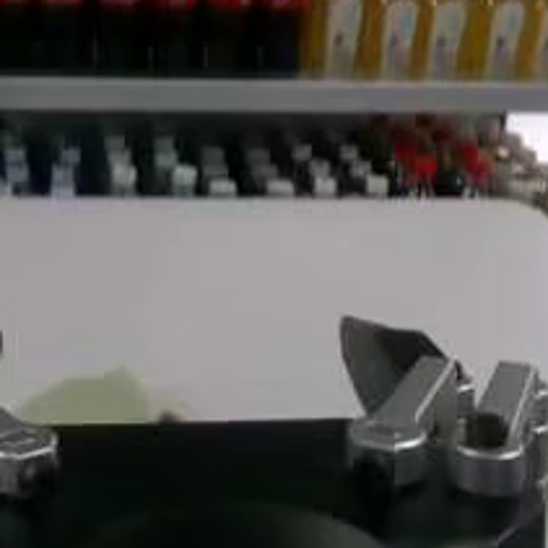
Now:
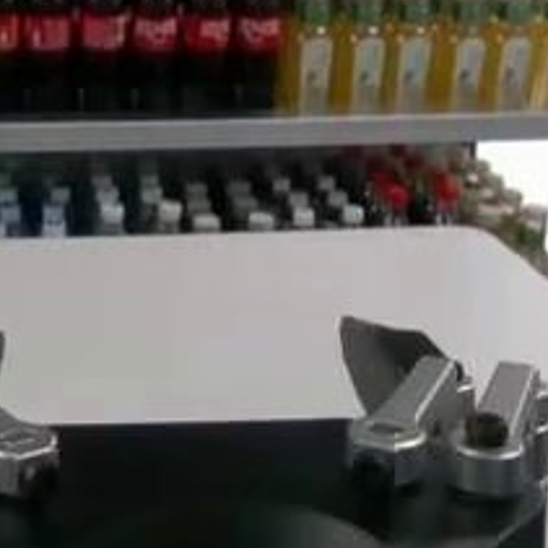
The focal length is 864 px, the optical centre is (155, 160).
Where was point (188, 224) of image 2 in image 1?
[203, 189]
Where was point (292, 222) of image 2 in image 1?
[312, 190]
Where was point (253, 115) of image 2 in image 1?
[274, 78]
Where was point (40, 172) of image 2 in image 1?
[50, 131]
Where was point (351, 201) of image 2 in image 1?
[375, 171]
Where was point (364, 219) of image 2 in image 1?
[389, 190]
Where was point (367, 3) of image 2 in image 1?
out of view
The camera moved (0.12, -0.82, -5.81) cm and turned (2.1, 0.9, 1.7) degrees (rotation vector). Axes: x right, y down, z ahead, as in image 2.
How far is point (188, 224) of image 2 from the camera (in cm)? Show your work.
In image 1: (203, 189)
Lens distortion: small
With the camera's turn undone = (203, 189) rotated by (-2.1, -0.9, -1.7) degrees = (191, 219)
Disparity in y = 219 - 224 = -5 px, too small to triangulate
Estimated depth ~ 125.3 cm
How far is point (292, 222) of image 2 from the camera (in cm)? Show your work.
In image 1: (312, 190)
Lens distortion: small
With the camera's turn undone = (312, 190) rotated by (-2.1, -0.9, -1.7) degrees = (300, 217)
Disparity in x = 300 - 292 = 8 px, too small to triangulate
Estimated depth ~ 124.2 cm
